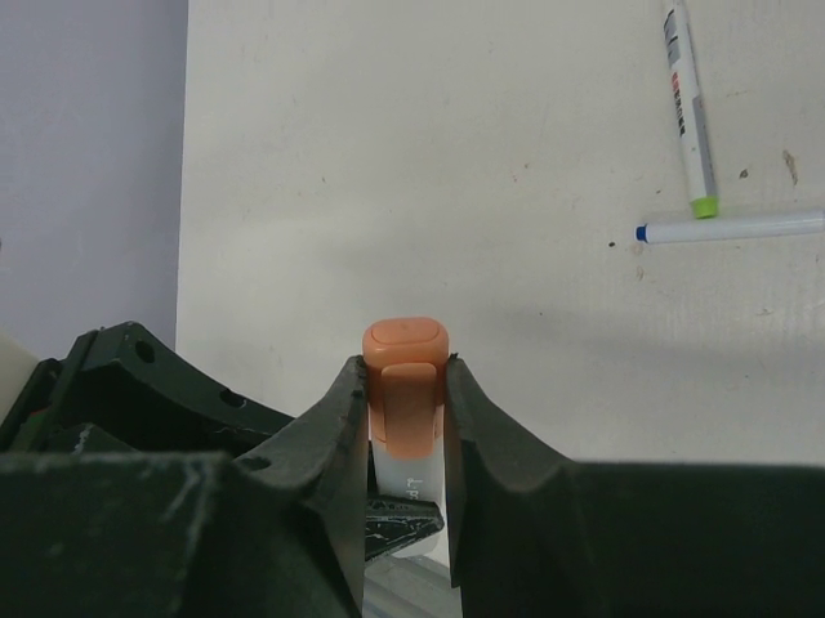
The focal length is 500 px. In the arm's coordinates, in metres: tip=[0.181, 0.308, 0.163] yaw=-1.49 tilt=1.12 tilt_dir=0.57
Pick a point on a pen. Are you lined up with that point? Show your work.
Pen: pixel (677, 31)
Going straight down, the gripper lands at: (610, 356)
Error right in the picture ≈ 0.037 m
Error up in the picture ≈ 0.151 m
Picture right, in the arm's axes = (cos(yaw), sin(yaw)) = (cos(-1.49), sin(-1.49)) = (0.081, -0.997)
Picture up, in the arm's axes = (-sin(yaw), cos(yaw)) = (0.997, 0.081)
Move = error right × picture right + error up × picture up = 0.037 × (0.081, -0.997) + 0.151 × (0.997, 0.081) = (0.154, -0.025) m
New position = tip + move = (0.181, 0.308) + (0.154, -0.025) = (0.335, 0.283) m
Distance to move = √(0.154² + (-0.025)²) = 0.156 m
Lined up (within 0.02 m)? 0.156 ≥ 0.02, so no
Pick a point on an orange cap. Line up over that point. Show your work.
Orange cap: pixel (405, 348)
Going straight down, the gripper lands at: (610, 356)
Error right in the picture ≈ 0.009 m, ignoring height (the point only appears left of the landing spot because of the viewpoint)
Error up in the picture ≈ 0.008 m
Picture right, in the arm's axes = (cos(yaw), sin(yaw)) = (cos(-1.49), sin(-1.49)) = (0.081, -0.997)
Picture up, in the arm's axes = (-sin(yaw), cos(yaw)) = (0.997, 0.081)
Move = error right × picture right + error up × picture up = 0.009 × (0.081, -0.997) + 0.008 × (0.997, 0.081) = (0.009, -0.008) m
New position = tip + move = (0.181, 0.308) + (0.009, -0.008) = (0.190, 0.300) m
Distance to move = √(0.009² + (-0.008)²) = 0.012 m
Lined up before the move (within 0.02 m)? 0.012 < 0.02, so yes
